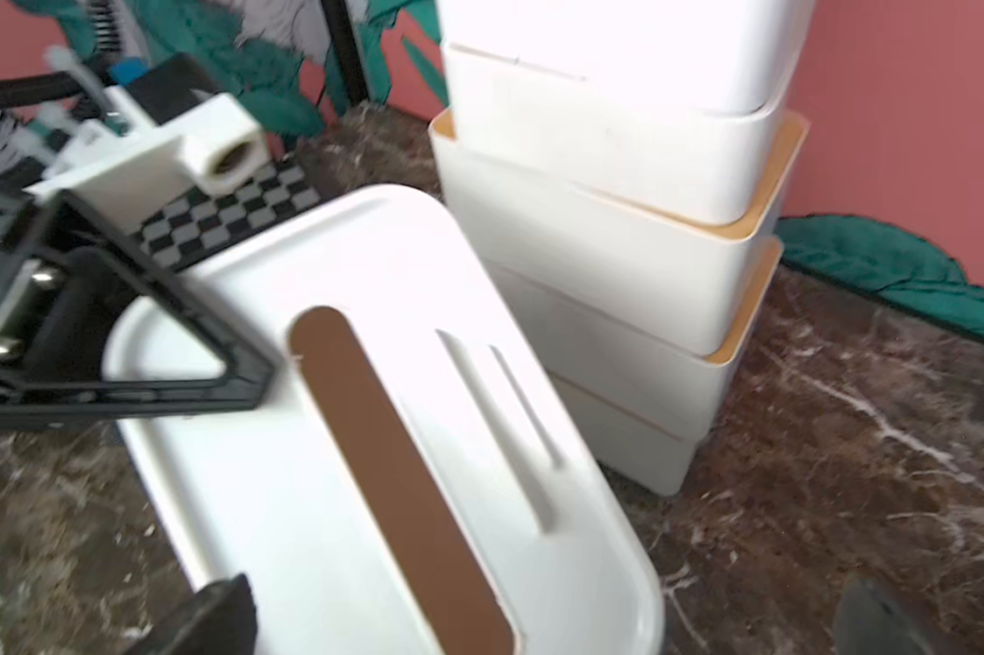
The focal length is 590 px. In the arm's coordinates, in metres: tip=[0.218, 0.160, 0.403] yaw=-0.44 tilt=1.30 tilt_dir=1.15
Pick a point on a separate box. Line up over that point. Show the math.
Separate box: pixel (678, 28)
Going straight down, the gripper lands: below the picture
Offset right in the picture: about 0.055 m
Offset up in the picture: about 0.209 m
Picture right, in the arm's axes = (cos(yaw), sin(yaw)) = (cos(-0.44), sin(-0.44)) = (0.905, -0.426)
Picture up, in the arm's axes = (-sin(yaw), cos(yaw)) = (0.426, 0.905)
Move = offset right * picture right + offset up * picture up = 0.055 * (0.905, -0.426) + 0.209 * (0.426, 0.905) = (0.139, 0.166) m
New position = tip + move = (0.218, 0.160) + (0.139, 0.166) = (0.357, 0.326) m
Length of the move = sqrt(0.139^2 + 0.166^2) = 0.217 m
Lined up before moving (within 0.02 m)? 0.217 >= 0.02, so no
